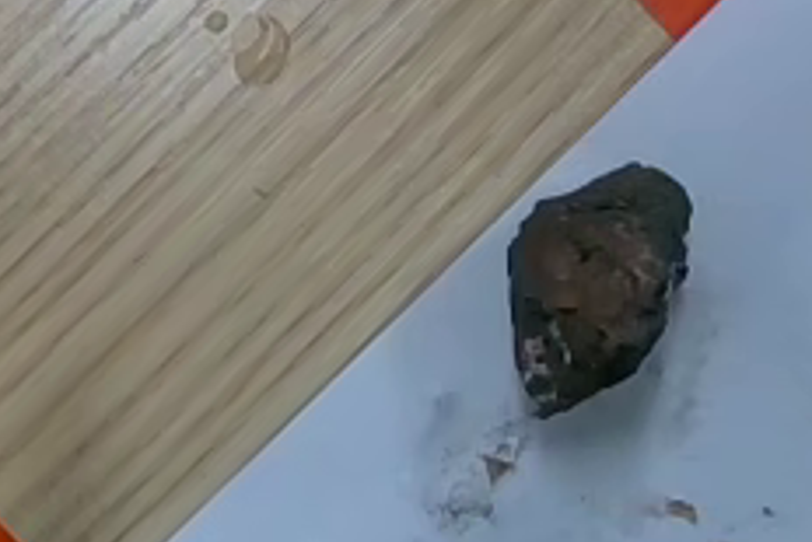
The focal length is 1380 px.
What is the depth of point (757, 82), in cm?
16.3
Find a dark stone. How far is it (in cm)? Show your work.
Pixel: (596, 257)
Edge pixels: (596, 182), (610, 384)
Apparent size = √((610 − 596)² + (384 − 182)²) = 202 px
Physical size ≈ 2.2 cm
Distance from the camera = focal length × physical size ÷ apparent size = 1380 × 2.2 ÷ 202 = 15.0 cm
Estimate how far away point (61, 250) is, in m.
0.16
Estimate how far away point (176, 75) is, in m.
0.17
